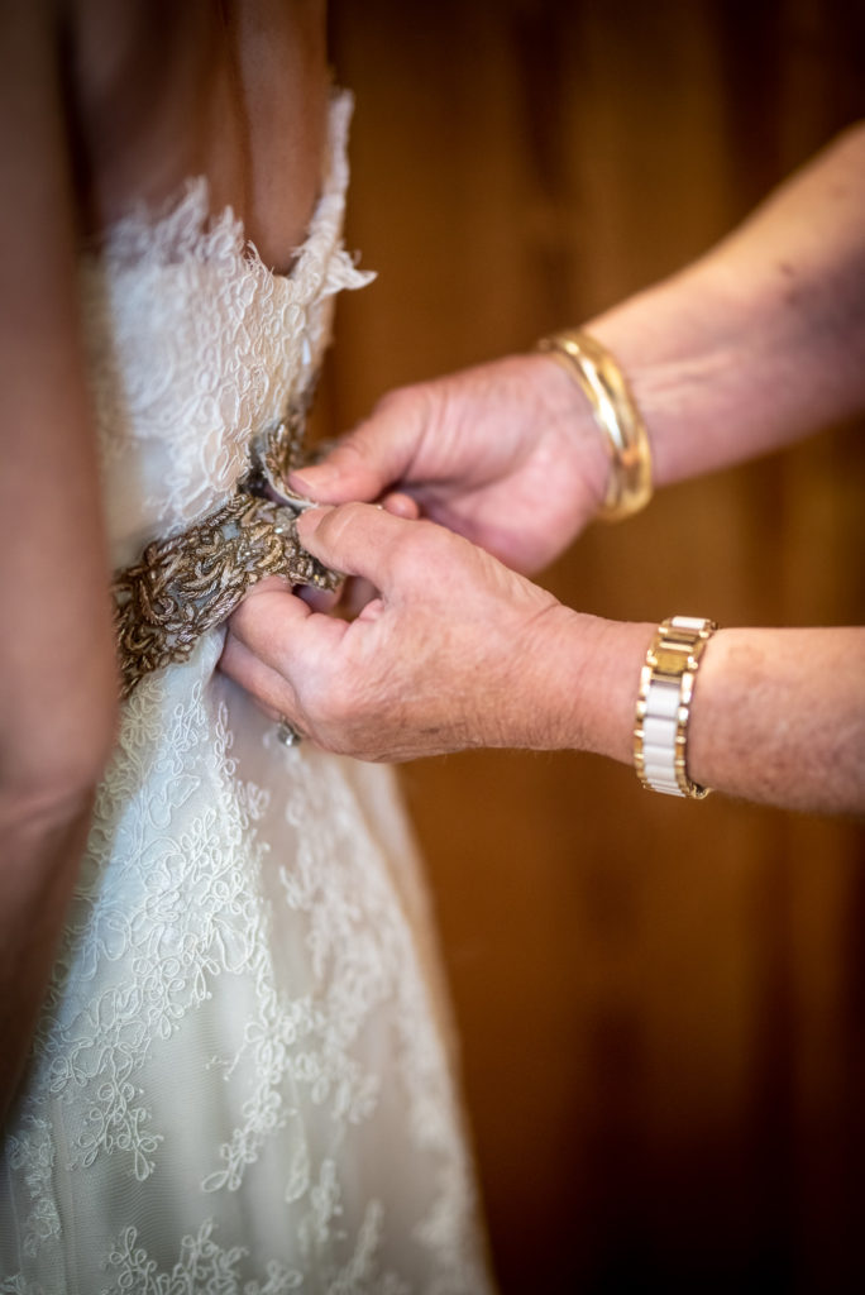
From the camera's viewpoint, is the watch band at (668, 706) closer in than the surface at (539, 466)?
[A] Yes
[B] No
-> A
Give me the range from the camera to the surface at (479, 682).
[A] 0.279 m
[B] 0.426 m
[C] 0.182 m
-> B
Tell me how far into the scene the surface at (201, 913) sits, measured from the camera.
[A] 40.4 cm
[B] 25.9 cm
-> A
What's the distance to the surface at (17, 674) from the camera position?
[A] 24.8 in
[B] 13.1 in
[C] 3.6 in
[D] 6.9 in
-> B
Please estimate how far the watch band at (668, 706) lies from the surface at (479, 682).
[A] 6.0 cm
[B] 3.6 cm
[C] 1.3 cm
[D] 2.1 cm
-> A
